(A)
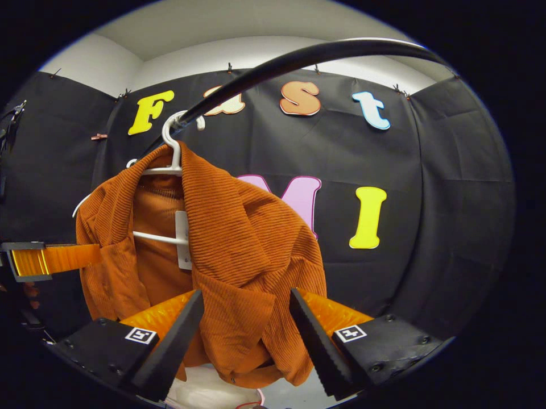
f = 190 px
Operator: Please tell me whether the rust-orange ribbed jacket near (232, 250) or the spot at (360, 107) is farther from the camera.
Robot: the spot at (360, 107)
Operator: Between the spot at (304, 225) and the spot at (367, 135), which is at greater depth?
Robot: It would be the spot at (367, 135).
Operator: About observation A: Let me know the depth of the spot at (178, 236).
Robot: The camera is 8.0 inches from the spot at (178, 236).
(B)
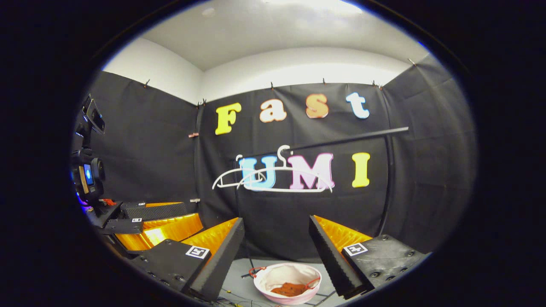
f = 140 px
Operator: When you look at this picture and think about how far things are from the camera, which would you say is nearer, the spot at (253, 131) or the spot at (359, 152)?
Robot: Should be the spot at (359, 152).
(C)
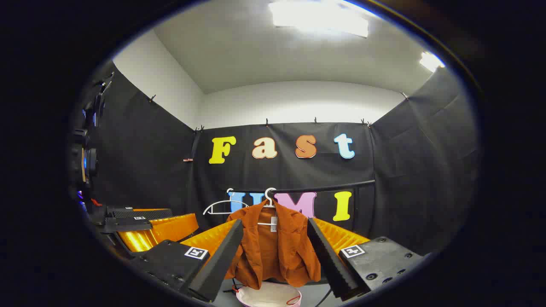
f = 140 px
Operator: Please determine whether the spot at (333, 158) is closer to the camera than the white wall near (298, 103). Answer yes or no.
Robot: yes
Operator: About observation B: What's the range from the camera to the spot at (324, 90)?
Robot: Estimated at 40.3 inches.
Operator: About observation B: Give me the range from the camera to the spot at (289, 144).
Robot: The camera is 40.8 inches from the spot at (289, 144).
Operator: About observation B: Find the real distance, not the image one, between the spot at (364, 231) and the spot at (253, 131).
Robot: Approximately 57.2 inches.
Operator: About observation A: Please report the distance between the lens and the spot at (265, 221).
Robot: Close to 7.9 inches.
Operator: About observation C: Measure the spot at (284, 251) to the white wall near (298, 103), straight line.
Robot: Somewhere around 82.1 inches.
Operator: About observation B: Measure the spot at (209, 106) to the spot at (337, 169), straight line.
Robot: Around 53.8 inches, point to point.
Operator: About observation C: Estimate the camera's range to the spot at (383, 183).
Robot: Somewhere near 34.9 inches.
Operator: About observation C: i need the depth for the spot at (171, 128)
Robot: Roughly 42.6 inches from the viewpoint.
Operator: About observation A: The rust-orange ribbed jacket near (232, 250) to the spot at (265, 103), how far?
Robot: I'd say 31.1 inches.
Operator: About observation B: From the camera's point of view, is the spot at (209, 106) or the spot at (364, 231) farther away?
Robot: The spot at (209, 106) sits farther back.
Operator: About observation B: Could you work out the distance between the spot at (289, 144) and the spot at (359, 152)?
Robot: It comes to 22.0 inches.
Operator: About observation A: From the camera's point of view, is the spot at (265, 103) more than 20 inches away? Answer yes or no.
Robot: yes
